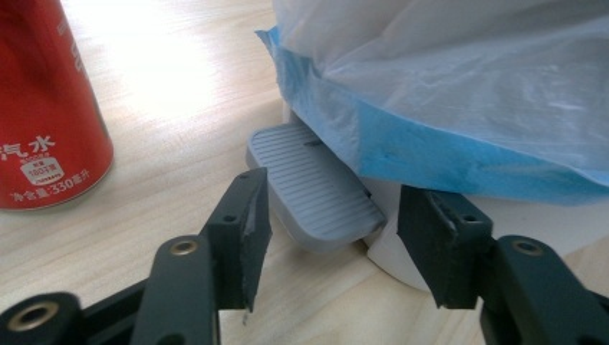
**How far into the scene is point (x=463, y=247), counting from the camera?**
2.8 inches.

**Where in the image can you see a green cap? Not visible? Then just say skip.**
skip

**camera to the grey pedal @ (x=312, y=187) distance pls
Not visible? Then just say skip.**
5.1 inches.

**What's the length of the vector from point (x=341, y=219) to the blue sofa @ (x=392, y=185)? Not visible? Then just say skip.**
skip

